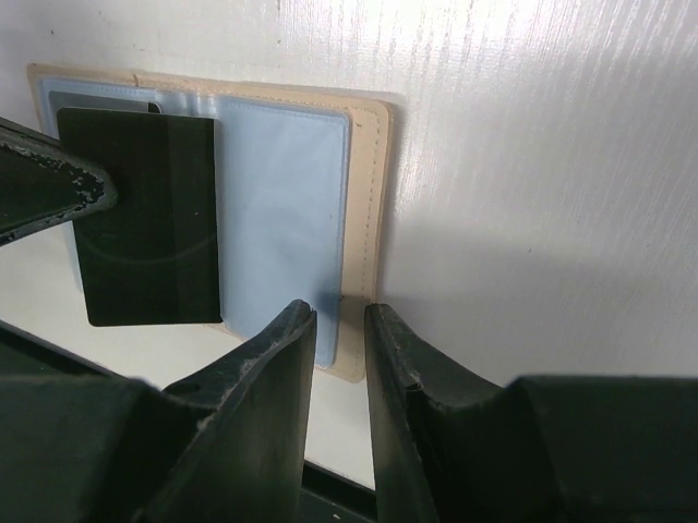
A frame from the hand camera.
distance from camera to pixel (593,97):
10.8 cm
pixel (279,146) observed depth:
14.2 cm
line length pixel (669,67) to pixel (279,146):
10.7 cm
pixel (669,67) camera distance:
10.0 cm
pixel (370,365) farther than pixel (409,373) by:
6.1 cm
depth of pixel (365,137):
13.0 cm
